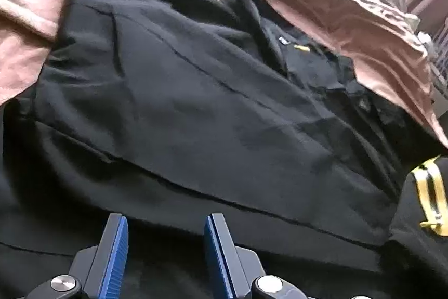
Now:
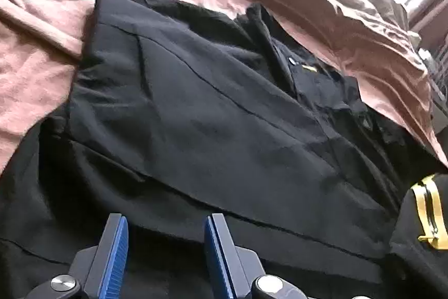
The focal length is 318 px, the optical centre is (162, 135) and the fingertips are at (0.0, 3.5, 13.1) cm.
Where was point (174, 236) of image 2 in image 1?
[150, 222]
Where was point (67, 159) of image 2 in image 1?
[32, 142]
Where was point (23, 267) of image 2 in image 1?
out of view
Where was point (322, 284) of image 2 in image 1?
[315, 273]
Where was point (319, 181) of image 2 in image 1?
[312, 163]
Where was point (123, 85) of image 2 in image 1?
[95, 65]
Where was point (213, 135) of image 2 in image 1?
[193, 115]
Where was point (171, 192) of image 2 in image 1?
[144, 174]
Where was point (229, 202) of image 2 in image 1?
[211, 185]
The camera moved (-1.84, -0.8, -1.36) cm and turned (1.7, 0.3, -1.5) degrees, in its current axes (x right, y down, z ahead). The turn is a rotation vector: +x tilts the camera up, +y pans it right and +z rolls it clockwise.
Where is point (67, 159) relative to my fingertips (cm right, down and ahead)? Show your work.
Match in image 1: (32, 142)
Lens distortion: too large to triangulate
Depth by eye ~ 18.6 cm
Right of the camera ~ -5.8 cm
Down from the camera ~ 1.5 cm
Offset = (right, down, depth) - fingertips = (-5.8, 1.5, 18.6) - (0.0, 3.5, 13.1) = (-5.8, -2.0, 5.5) cm
Would the fingertips close on that exact spot? no
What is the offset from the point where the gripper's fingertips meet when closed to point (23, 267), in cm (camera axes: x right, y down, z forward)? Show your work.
Match in image 1: out of view, so can't triangulate
Depth by eye ~ 13.9 cm
Right of the camera ~ -7.0 cm
Down from the camera ~ 6.6 cm
Offset = (right, down, depth) - fingertips = (-7.0, 6.6, 13.9) - (0.0, 3.5, 13.1) = (-7.0, 3.1, 0.8) cm
Would the fingertips close on that exact spot? no
